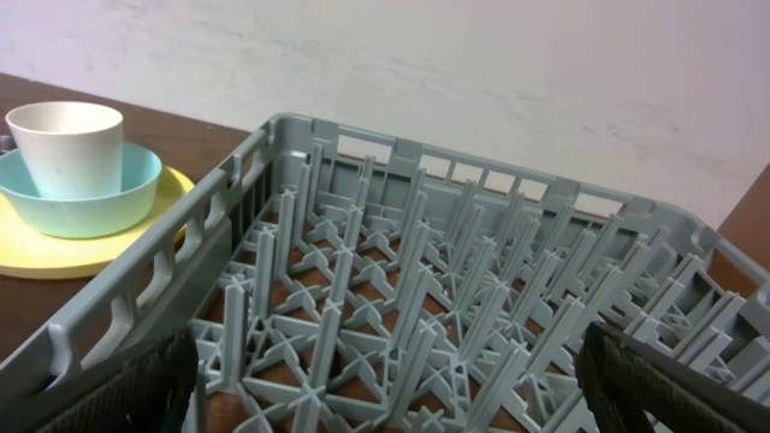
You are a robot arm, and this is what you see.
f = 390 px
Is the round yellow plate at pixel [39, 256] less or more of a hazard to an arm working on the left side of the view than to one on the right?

More

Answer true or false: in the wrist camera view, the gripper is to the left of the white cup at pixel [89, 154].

False

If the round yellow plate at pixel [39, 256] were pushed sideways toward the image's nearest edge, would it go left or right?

Left

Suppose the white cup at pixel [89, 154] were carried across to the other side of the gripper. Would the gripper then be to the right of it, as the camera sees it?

No

